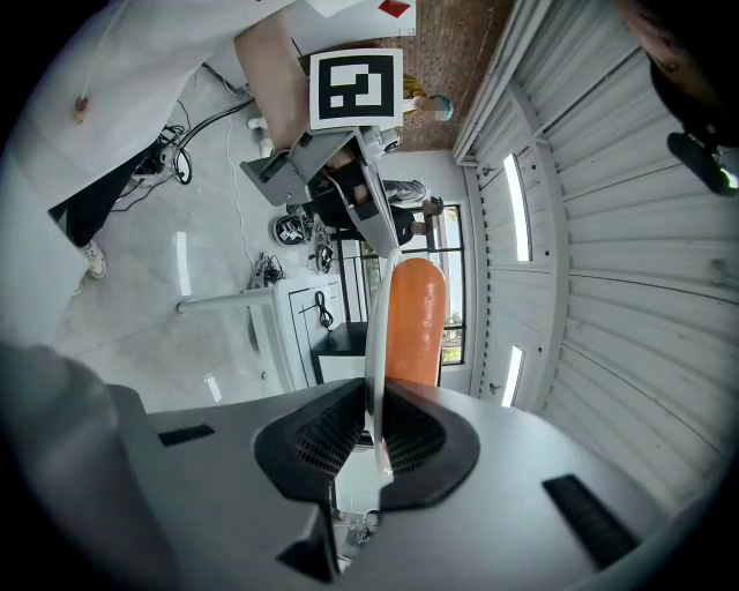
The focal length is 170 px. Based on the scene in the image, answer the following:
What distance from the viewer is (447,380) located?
3379 mm

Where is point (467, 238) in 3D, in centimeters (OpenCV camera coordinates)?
(181.8, -104.4, 296.7)

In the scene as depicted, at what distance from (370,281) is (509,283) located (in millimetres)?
2346

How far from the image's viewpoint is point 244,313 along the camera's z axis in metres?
1.079

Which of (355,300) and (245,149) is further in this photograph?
(355,300)

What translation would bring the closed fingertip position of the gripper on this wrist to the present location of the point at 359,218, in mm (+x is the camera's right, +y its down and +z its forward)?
(-3, -121, 44)

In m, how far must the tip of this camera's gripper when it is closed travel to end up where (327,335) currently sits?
0.701

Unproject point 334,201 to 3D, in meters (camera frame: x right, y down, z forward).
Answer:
(-0.034, -0.086, 0.150)

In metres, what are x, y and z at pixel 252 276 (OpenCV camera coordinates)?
(-0.914, -0.132, 1.193)

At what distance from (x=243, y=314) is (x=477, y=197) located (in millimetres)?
3810

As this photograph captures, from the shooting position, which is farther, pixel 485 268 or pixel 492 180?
pixel 485 268

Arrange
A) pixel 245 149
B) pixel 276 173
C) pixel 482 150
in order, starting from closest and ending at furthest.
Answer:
pixel 276 173 < pixel 245 149 < pixel 482 150

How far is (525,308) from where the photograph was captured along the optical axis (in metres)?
1.810

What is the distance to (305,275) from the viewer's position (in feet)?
6.390

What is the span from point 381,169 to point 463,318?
343.0 cm

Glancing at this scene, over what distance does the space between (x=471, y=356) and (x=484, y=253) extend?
83.17 inches

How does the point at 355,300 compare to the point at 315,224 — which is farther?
the point at 355,300

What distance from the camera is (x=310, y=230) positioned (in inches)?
72.02

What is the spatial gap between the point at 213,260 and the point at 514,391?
3033 mm

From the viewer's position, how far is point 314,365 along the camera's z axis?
0.613 meters

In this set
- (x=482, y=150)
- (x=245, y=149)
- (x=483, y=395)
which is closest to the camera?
(x=245, y=149)

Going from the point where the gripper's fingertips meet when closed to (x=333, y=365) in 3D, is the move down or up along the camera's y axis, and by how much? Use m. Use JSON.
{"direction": "down", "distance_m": 0.206}

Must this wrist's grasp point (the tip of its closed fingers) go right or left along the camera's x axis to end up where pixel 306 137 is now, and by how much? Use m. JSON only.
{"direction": "left", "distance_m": 0.037}

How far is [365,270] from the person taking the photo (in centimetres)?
325.5

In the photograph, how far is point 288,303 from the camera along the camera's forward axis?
0.538 metres

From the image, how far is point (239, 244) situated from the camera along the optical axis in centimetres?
107.8

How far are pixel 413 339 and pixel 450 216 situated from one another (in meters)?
3.616
